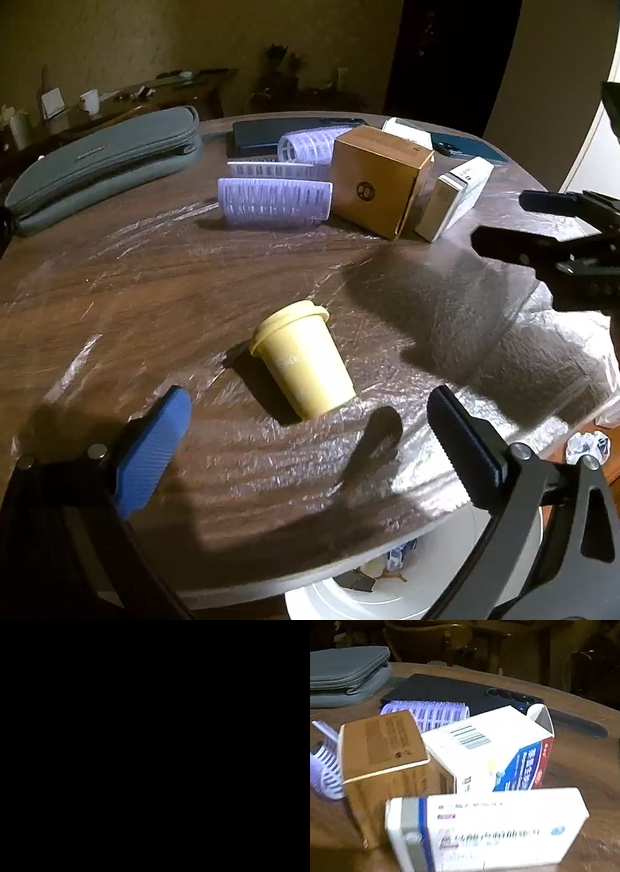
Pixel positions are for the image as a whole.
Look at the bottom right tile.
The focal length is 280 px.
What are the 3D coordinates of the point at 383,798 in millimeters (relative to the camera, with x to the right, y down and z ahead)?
(-41, 25, 133)

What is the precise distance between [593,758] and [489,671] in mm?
1058

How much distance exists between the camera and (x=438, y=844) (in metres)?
0.121

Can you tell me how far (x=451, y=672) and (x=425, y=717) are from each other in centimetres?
16.3

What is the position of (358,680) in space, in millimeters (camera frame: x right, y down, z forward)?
(-116, -77, 289)

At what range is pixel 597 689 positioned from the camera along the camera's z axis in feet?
4.511

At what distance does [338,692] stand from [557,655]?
1.564m

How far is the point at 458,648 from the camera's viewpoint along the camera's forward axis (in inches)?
40.92

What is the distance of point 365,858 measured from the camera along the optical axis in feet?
0.488

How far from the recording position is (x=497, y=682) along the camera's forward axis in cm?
33.0

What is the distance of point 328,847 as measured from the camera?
0.504 ft

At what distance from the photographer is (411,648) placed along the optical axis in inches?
43.22

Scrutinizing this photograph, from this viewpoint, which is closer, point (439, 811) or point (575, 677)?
point (439, 811)

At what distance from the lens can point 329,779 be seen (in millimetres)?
166

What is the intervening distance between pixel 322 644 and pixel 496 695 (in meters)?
2.954

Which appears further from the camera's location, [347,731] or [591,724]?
[591,724]

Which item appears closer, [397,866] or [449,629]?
[397,866]
